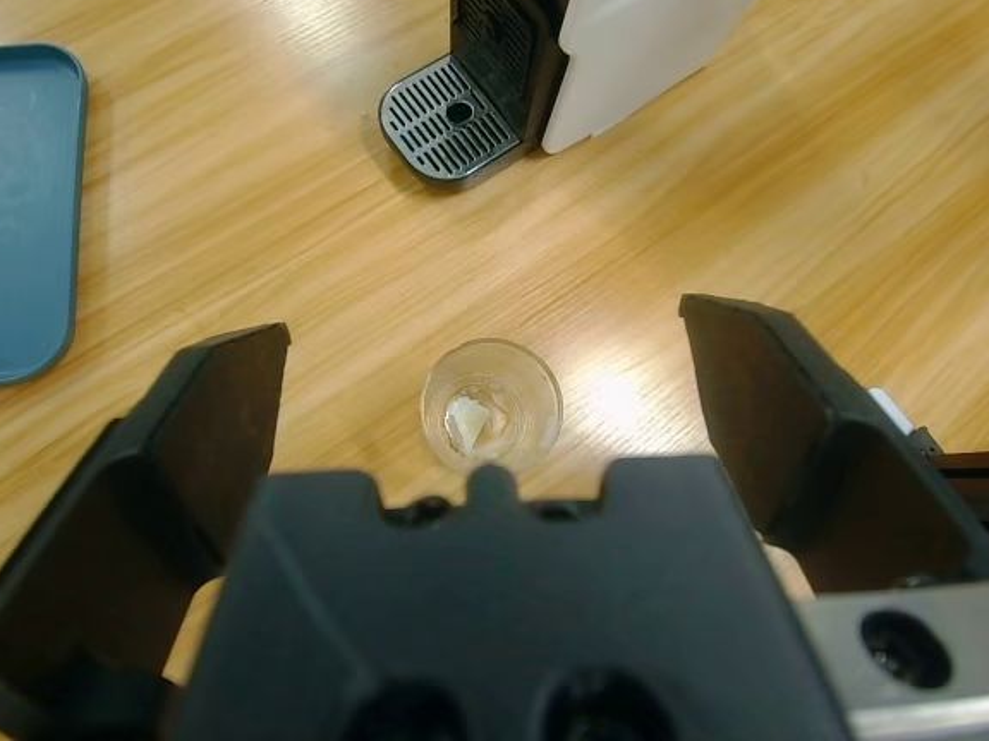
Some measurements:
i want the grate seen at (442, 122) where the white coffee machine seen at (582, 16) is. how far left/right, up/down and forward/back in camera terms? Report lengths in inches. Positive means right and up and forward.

[3, 0, -4]

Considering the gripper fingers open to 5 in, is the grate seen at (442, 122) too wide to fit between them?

no

